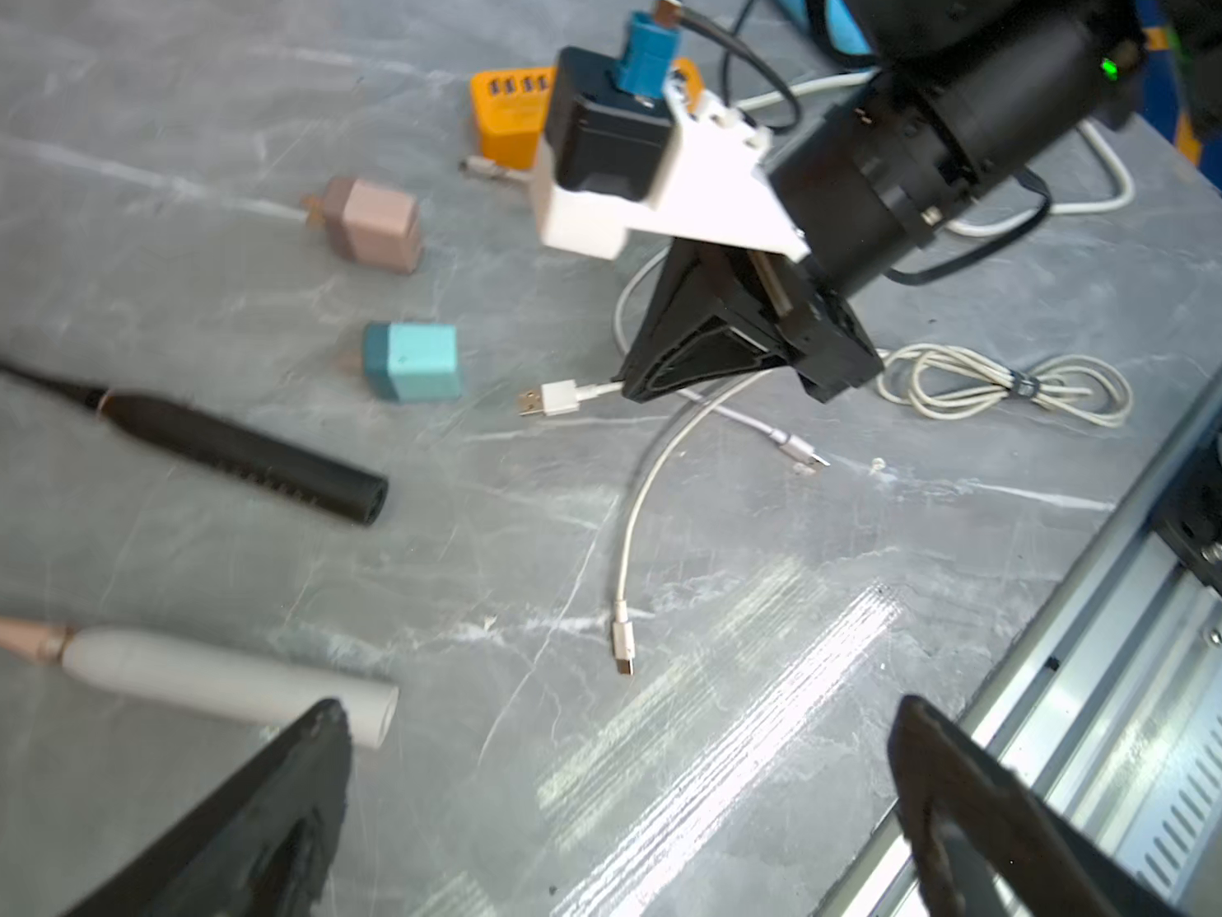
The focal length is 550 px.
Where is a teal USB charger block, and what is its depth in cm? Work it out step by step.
Location: (408, 352)
Opposite edges: (412, 323), (412, 402)
Size in pixels = 402 - 323 = 79 px
Real size ≈ 4.1 cm
Distance = focal length · real size / size in pixels = 550 · 4.1 / 79 = 28.5 cm
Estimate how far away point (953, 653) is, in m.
0.31
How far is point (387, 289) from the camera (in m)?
0.33
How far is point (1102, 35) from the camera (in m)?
0.16
